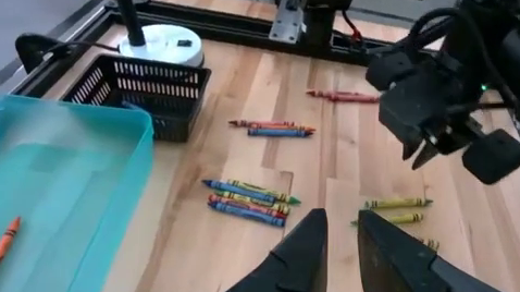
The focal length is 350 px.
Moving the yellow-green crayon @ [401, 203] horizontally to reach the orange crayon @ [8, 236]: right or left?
left

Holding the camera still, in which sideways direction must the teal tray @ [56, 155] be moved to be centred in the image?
right

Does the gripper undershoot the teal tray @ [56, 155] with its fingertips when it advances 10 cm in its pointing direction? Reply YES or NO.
YES

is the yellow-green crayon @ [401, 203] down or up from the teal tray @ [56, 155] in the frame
down

